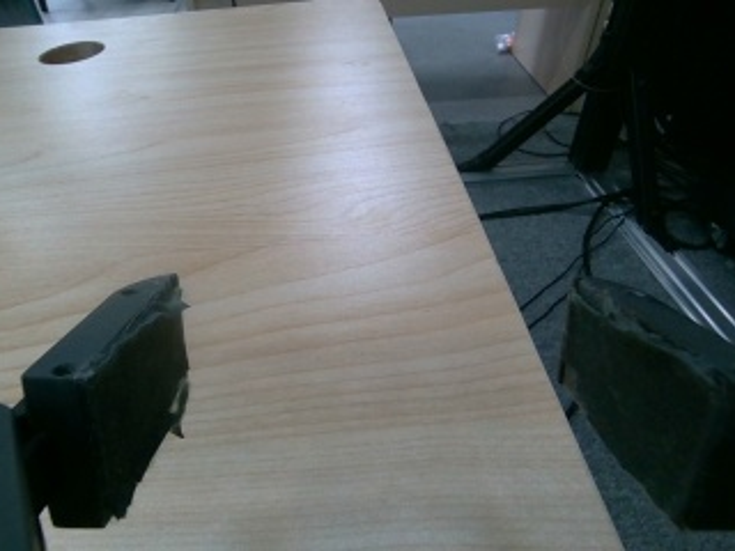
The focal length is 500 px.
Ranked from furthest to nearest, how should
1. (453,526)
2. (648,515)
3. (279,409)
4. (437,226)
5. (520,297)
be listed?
(520,297)
(648,515)
(437,226)
(279,409)
(453,526)

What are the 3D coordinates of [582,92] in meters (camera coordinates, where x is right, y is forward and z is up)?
(0.533, 1.282, 0.456)

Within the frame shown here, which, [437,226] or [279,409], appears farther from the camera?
[437,226]

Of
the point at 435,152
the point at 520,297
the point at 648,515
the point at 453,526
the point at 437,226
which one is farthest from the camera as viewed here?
the point at 520,297

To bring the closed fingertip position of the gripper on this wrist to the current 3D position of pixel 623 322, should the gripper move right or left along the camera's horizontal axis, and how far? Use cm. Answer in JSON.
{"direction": "right", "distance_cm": 3.8}

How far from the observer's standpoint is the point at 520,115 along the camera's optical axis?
164.8cm

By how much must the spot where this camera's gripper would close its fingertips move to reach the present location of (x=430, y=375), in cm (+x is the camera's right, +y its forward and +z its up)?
(1.8, 4.1, -2.2)

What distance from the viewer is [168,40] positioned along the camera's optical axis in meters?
0.382

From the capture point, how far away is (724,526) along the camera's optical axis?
6.9cm

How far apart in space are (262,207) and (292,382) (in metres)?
0.094

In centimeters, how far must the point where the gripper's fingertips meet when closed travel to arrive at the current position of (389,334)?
5.5

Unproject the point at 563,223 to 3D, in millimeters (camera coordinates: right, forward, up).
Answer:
(475, 1251, 126)

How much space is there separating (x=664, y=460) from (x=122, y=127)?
29.5 centimetres

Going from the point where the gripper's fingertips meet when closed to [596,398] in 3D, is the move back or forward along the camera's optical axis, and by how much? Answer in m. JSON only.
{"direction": "back", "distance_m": 0.027}

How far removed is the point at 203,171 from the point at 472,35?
2.245 meters

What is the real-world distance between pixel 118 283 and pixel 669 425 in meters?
0.178

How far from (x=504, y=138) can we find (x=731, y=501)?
1.411m

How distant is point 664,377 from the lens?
0.071 metres

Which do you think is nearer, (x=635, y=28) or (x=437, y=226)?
(x=437, y=226)

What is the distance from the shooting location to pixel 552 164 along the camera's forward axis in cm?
144.9

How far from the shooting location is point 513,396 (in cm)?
14.9

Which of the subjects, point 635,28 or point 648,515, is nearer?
point 648,515

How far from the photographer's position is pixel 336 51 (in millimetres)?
352

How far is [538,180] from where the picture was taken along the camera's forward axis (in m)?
1.394

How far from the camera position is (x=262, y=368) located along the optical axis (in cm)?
15.6

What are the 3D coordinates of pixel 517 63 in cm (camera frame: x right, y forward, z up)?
(57.5, 196.1, 81.8)

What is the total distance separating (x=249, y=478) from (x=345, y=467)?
2.6 cm
